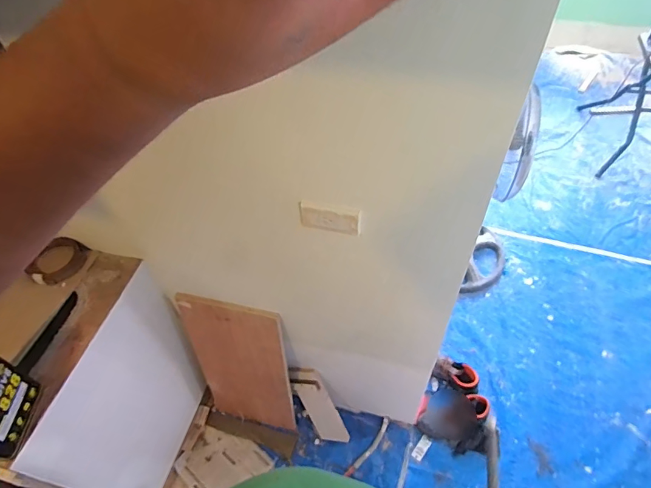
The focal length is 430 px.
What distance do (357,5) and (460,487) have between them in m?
1.77

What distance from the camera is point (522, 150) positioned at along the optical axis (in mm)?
1556

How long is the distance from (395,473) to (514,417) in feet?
1.68

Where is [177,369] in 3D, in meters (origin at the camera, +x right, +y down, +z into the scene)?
(-0.497, 0.420, 1.424)

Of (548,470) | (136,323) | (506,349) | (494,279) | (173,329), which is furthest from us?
(494,279)

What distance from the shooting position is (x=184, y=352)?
1.47 metres

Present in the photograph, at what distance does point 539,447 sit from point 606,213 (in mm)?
1353

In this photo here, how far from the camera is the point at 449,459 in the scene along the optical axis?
5.276ft

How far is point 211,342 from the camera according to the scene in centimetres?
144.7

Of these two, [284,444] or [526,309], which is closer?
[284,444]

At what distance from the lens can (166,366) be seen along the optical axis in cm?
138.7

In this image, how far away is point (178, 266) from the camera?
1.40 m

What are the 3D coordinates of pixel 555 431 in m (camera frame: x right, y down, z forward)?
(0.880, 0.715, 1.623)

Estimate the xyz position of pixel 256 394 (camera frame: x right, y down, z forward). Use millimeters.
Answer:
(-259, 565, 1600)

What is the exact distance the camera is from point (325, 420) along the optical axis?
161.3 cm

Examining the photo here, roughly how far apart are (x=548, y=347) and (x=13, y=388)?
1882 millimetres

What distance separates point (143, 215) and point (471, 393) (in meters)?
1.37

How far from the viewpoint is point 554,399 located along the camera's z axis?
1700 millimetres

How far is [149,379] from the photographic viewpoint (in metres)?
1.33

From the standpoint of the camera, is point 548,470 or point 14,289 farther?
point 548,470

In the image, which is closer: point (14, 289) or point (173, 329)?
point (14, 289)

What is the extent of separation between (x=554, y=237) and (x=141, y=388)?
204.0 cm

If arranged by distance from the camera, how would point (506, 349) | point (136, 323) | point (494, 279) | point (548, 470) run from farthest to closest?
point (494, 279)
point (506, 349)
point (548, 470)
point (136, 323)
